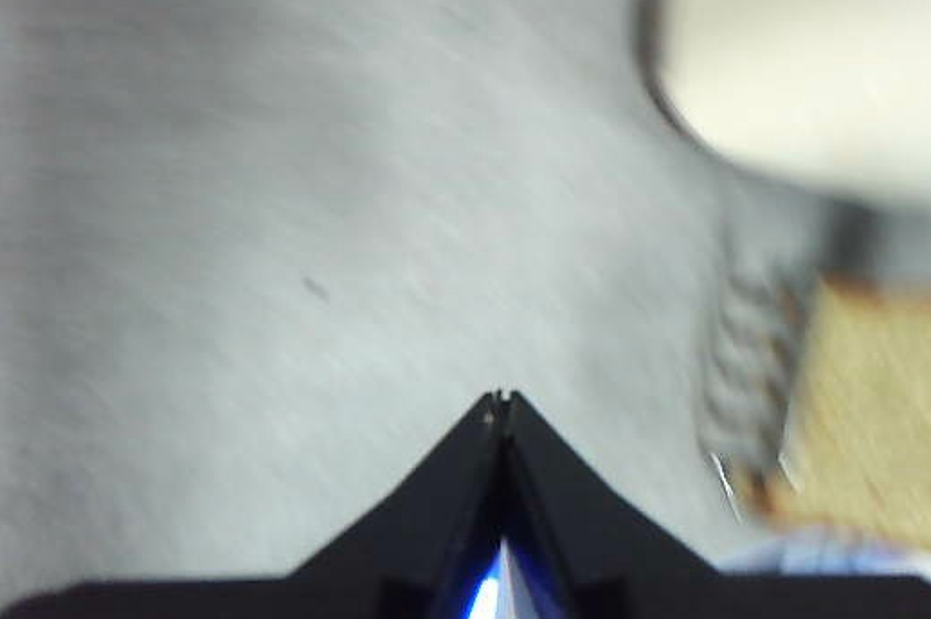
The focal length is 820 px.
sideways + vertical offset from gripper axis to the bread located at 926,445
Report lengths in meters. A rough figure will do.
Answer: right by 0.16 m and down by 0.11 m
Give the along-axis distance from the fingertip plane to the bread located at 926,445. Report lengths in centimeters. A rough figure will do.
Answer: around 15 cm
